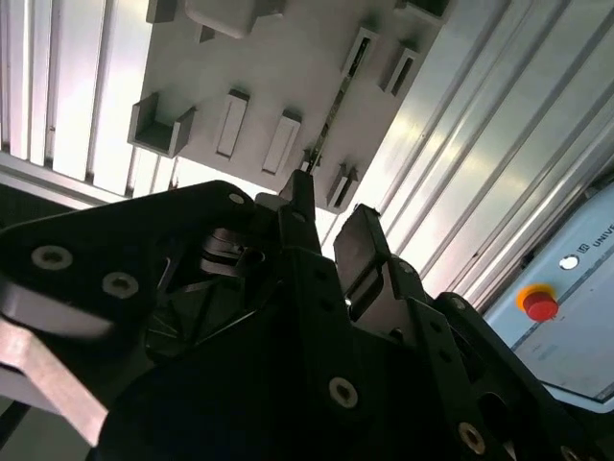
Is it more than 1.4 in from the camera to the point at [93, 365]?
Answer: yes
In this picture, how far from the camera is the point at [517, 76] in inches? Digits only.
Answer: 12.1
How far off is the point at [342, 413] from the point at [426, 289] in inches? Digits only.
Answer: 15.4
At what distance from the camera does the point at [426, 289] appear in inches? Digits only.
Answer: 16.8
